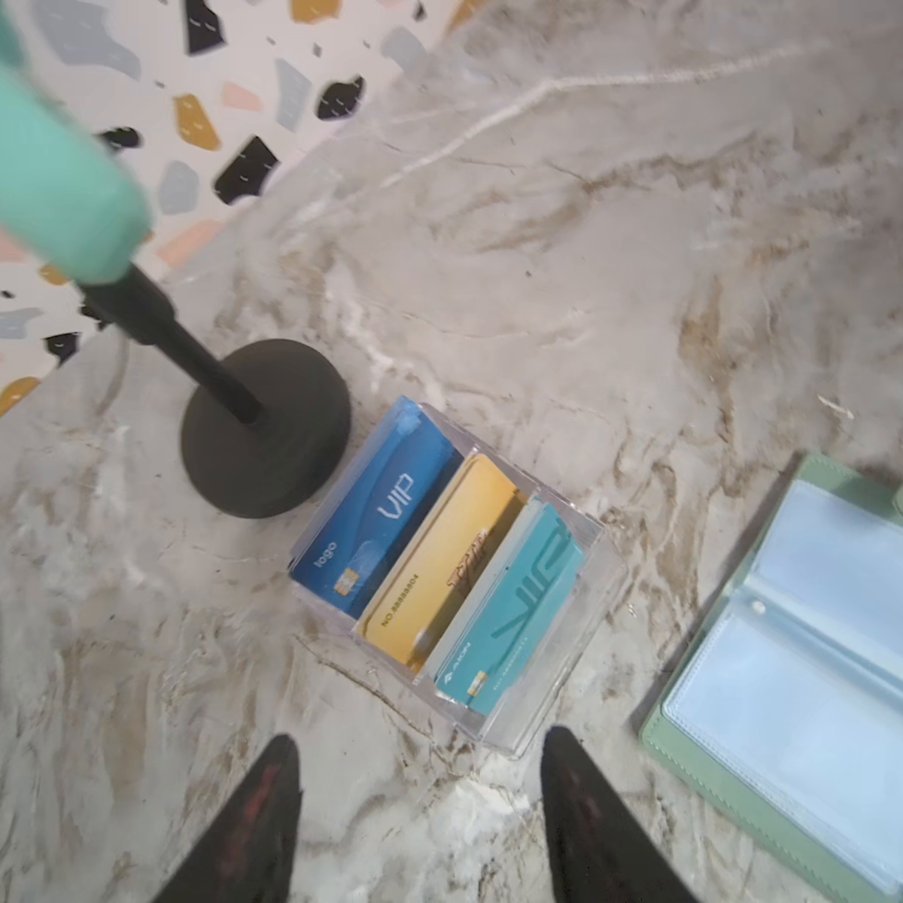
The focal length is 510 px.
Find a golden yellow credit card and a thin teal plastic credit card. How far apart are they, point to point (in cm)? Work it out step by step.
Golden yellow credit card: pixel (425, 588), depth ≈ 22.3 cm
Thin teal plastic credit card: pixel (526, 585), depth ≈ 22.1 cm
Gap across the image ≈ 4.4 cm
Depth gap = 22.3 − 22.1 = 0.2 cm
Straight-line distance = √(gap across the image² + depth gap²) = √(4.4² + 0.2²) = 4.4 cm
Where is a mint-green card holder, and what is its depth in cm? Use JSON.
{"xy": [827, 712], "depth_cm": 21.3}
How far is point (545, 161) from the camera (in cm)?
35.4
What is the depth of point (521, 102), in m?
0.38
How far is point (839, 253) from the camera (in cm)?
28.6
